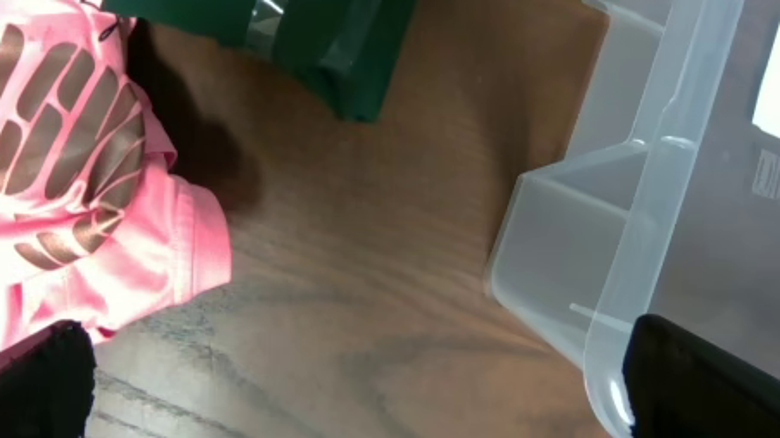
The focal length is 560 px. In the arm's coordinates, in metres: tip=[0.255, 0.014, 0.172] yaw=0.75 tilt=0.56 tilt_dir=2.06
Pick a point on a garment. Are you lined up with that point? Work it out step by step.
Garment: at (19, 223)
Going straight down, the gripper lands at: (285, 250)
Offset right in the picture ≈ -0.105 m
Offset up in the picture ≈ 0.015 m
Picture right, in the arm's axes = (cos(yaw), sin(yaw)) = (cos(0.75), sin(0.75)) = (0.732, 0.682)
Picture up, in the arm's axes = (-sin(yaw), cos(yaw)) = (-0.682, 0.732)
Move = offset right × picture right + offset up × picture up = -0.105 × (0.732, 0.682) + 0.015 × (-0.682, 0.732) = (-0.087, -0.061) m
New position = tip + move = (0.255, 0.014) + (-0.087, -0.061) = (0.168, -0.047) m
Distance to move = √((-0.087)² + (-0.061)²) = 0.106 m
Lined up (within 0.02 m)? 0.106 ≥ 0.02, so no
